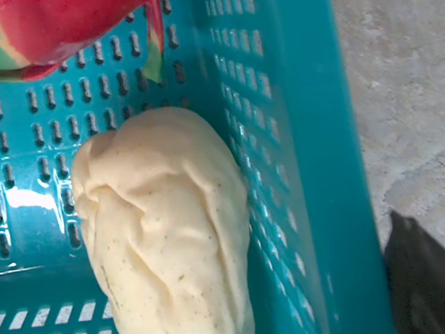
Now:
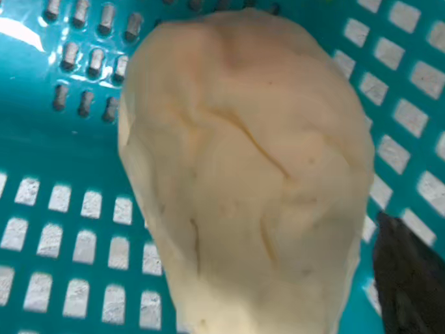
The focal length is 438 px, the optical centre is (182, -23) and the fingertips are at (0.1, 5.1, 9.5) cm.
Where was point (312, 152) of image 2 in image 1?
[149, 186]
